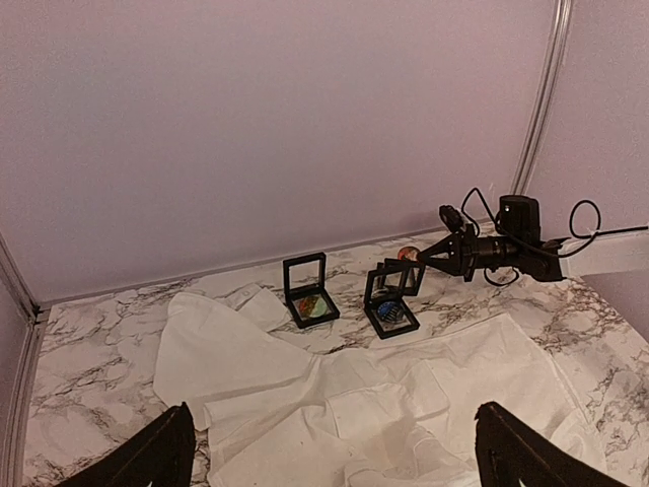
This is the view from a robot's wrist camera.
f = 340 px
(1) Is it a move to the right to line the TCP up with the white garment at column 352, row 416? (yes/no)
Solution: yes
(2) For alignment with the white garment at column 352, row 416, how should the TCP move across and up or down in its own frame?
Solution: 2.3 cm right, 23.9 cm down
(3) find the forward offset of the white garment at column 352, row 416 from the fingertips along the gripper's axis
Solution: 18.8 cm
